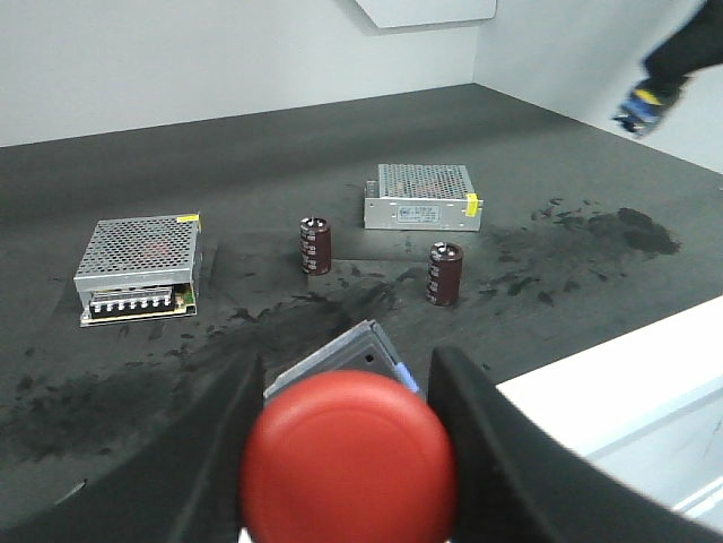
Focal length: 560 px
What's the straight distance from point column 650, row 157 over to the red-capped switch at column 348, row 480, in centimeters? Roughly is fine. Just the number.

87

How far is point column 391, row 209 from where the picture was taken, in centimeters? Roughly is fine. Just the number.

62

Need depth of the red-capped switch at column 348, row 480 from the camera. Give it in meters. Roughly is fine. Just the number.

0.09

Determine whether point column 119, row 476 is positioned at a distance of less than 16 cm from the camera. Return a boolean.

True

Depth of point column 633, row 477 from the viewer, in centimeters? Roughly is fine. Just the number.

43

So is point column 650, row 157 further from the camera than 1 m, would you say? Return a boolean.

False

